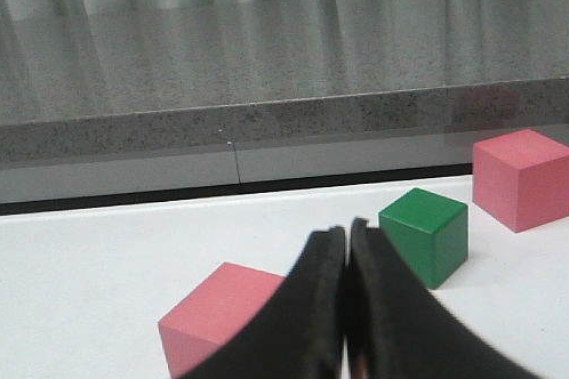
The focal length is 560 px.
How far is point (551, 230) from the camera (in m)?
0.460
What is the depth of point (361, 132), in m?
0.538
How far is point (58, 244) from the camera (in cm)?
50.8
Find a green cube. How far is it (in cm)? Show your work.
Pixel: (425, 223)
Endpoints: (406, 194), (460, 265)
Size in pixels = sqrt((460 - 406)**2 + (265 - 194)**2) = 89 px
True size ~ 6.5 cm
Depth = focal length * true size / size in pixels = 560 * 6.5 / 89 = 40.9 cm
